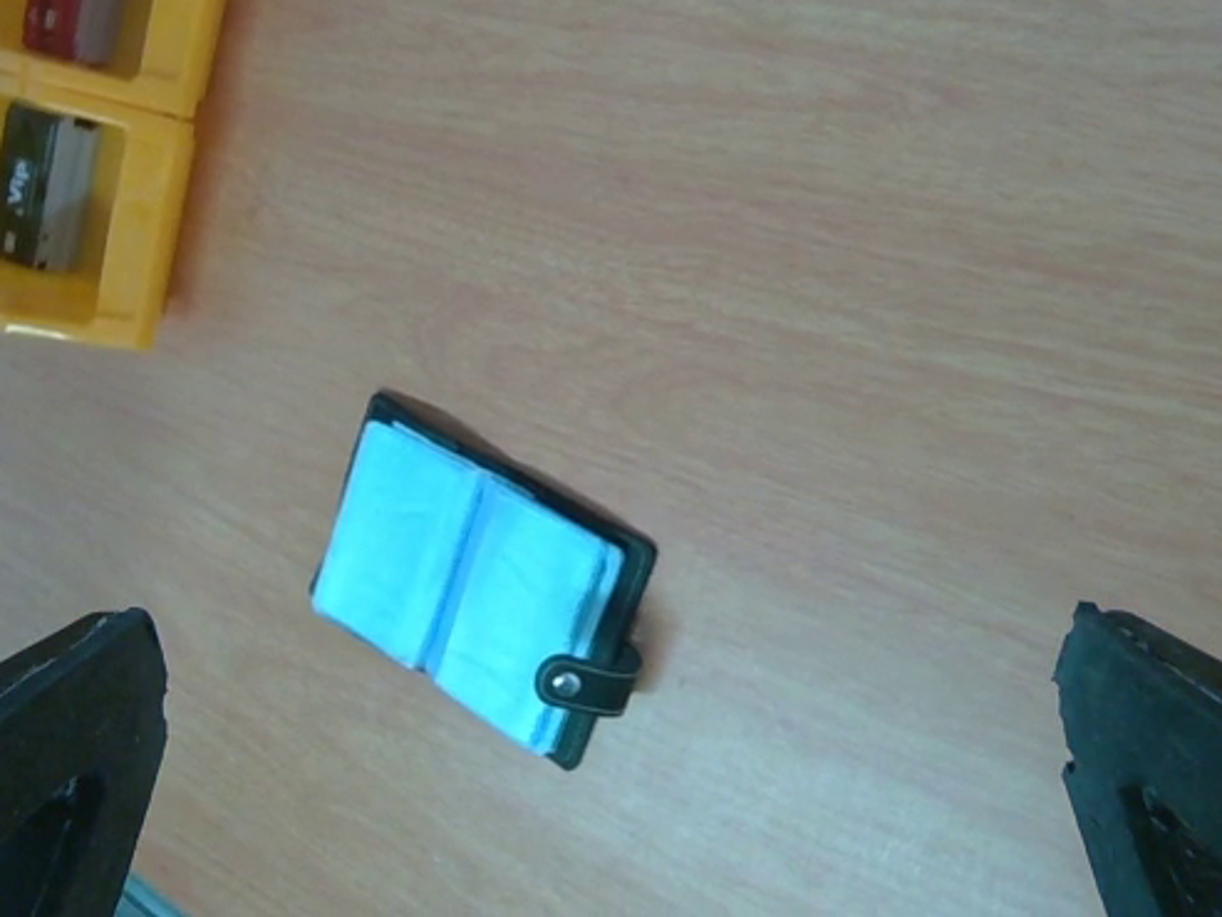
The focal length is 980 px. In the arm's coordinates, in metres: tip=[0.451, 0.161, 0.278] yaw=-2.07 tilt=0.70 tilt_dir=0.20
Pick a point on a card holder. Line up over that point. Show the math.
Card holder: at (479, 573)
Going straight down, the gripper lands at: (989, 465)
Error right in the image ≈ -0.201 m
Error up in the image ≈ -0.051 m
Image right, in the arm's axes = (cos(yaw), sin(yaw)) = (cos(-2.07), sin(-2.07)) = (-0.479, -0.878)
Image up, in the arm's axes = (-sin(yaw), cos(yaw)) = (0.878, -0.479)
Move = error right · image right + error up · image up = -0.201 · (-0.479, -0.878) + (-0.051) · (0.878, -0.479) = (0.052, 0.201) m
New position = tip + move = (0.451, 0.161) + (0.052, 0.201) = (0.503, 0.362) m
Distance to move = √(0.052² + 0.201²) = 0.208 m
Already lined up (within 0.02 m)? 0.208 ≥ 0.02, so no
